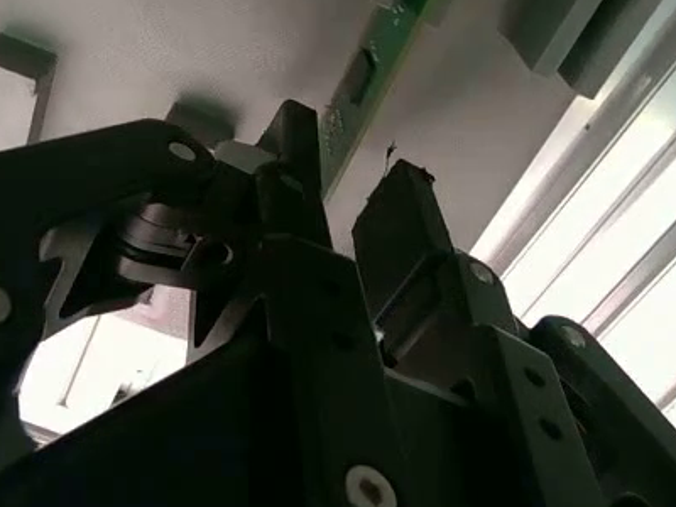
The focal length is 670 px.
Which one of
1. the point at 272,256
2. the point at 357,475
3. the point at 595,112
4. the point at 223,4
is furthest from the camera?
the point at 595,112

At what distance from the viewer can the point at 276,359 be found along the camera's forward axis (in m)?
0.08

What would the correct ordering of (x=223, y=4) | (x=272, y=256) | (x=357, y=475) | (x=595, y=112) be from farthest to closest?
(x=595, y=112) > (x=223, y=4) > (x=272, y=256) > (x=357, y=475)

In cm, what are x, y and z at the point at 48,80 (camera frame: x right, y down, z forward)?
(-7.0, -4.2, 15.6)

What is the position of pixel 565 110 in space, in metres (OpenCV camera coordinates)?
(0.056, -0.035, 0.166)

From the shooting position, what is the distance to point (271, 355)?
0.276 feet

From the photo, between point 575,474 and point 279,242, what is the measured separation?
0.05 metres

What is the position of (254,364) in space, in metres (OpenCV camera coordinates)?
(-0.010, 0.014, 0.084)

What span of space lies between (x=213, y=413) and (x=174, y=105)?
10.6 cm

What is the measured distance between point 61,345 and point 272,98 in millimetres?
120

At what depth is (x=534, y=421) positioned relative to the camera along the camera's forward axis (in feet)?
0.29

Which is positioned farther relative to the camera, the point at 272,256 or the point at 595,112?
the point at 595,112

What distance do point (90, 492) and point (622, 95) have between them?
15.7 cm

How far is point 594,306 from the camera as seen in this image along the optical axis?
21.1 centimetres

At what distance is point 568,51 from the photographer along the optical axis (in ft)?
0.44

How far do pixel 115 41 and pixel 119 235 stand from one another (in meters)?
0.07

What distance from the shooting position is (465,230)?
185mm

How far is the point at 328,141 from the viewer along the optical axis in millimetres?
155

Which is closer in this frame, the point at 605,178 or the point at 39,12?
the point at 39,12

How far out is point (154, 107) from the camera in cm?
16.3

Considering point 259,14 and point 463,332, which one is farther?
point 259,14

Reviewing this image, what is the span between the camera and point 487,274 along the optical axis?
12.9cm

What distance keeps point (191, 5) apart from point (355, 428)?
112 mm
